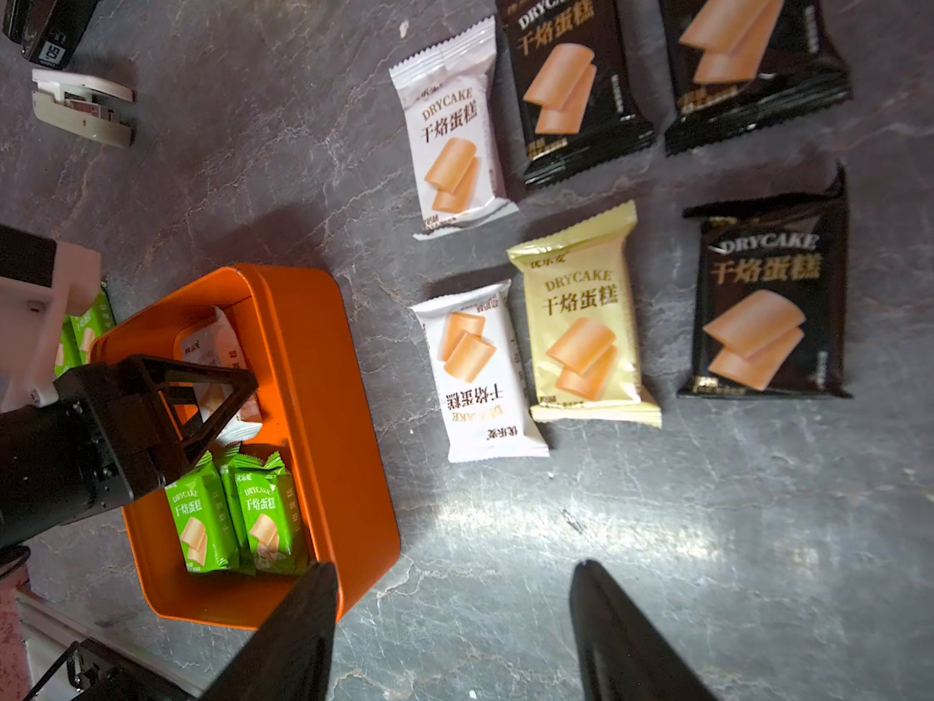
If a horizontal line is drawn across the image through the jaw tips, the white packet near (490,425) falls above it.
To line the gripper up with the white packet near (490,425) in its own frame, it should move 1.9 cm right and 3.1 cm down.
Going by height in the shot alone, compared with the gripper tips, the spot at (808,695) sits lower.
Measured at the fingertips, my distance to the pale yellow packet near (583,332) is 11.8 cm.
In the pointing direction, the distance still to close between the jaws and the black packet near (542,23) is 14.8 cm.
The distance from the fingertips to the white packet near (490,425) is 11.1 cm.
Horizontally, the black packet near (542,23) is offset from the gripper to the right.
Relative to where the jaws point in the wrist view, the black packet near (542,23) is 12.8 cm up.
